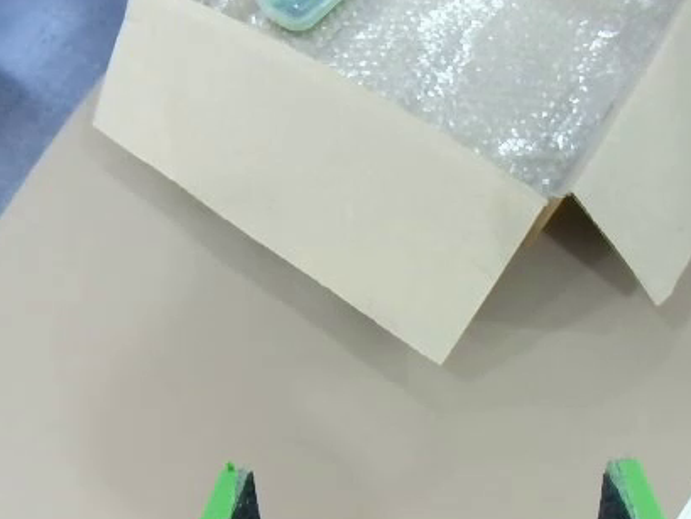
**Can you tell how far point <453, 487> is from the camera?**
40.0 centimeters

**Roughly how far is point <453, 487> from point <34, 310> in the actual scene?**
36.7 centimeters

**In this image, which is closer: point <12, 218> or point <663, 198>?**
point <663, 198>

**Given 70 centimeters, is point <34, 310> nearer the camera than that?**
yes

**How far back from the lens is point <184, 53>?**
41.5 centimeters

